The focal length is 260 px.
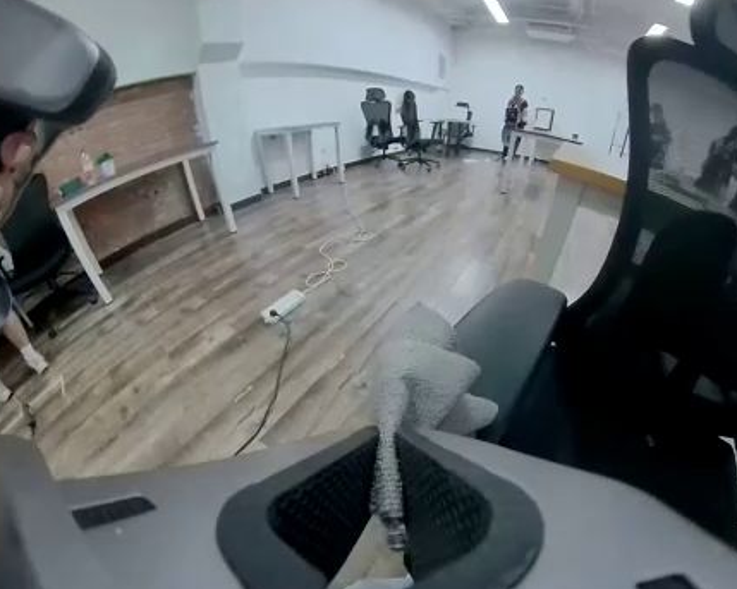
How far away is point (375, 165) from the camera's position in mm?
3899

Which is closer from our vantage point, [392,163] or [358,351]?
[358,351]

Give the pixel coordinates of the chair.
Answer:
[732,253]

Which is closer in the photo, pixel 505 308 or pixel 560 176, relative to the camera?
pixel 505 308

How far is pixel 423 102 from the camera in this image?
168.00 inches

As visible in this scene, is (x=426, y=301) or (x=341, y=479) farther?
(x=426, y=301)

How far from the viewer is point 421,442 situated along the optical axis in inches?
3.56

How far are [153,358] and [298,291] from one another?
776 millimetres

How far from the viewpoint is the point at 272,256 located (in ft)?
5.527

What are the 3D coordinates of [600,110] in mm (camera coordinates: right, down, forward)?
(4098, -3395, 3029)

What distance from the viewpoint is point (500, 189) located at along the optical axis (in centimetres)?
278.4

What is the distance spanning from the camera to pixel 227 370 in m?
0.969

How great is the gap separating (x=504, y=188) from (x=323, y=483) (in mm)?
3474

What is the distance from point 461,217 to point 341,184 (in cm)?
163.9

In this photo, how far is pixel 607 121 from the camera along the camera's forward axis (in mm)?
3031

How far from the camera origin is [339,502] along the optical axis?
77mm

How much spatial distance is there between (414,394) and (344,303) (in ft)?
3.797

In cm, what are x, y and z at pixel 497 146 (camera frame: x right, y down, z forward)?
(273.8, -324.2, 477.5)

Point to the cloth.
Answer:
[420,373]
